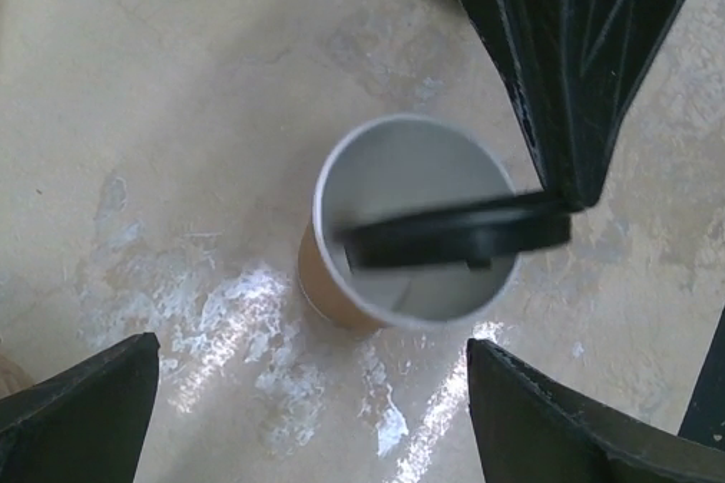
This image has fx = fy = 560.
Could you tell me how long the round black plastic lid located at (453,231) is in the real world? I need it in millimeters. 70 millimeters
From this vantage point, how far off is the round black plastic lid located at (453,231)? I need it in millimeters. 164 millimeters
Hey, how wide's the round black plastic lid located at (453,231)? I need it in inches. 0.7 inches
